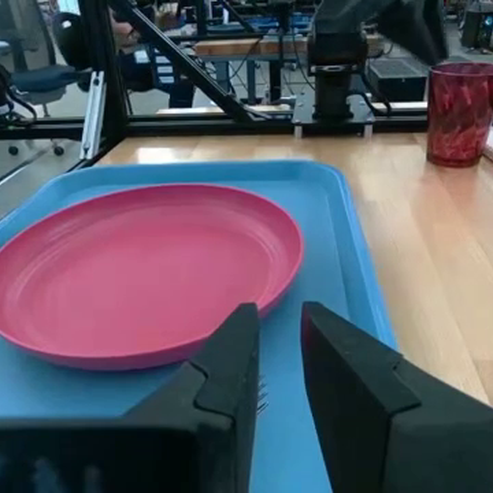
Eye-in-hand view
Q1. In the real world, how wide is the dark red cup near 467,84?
a. 154 mm
b. 75 mm
A1. b

Q2. Measure the dark red cup near 467,84 for me, longest side.
a. 123 mm
b. 211 mm
A2. a

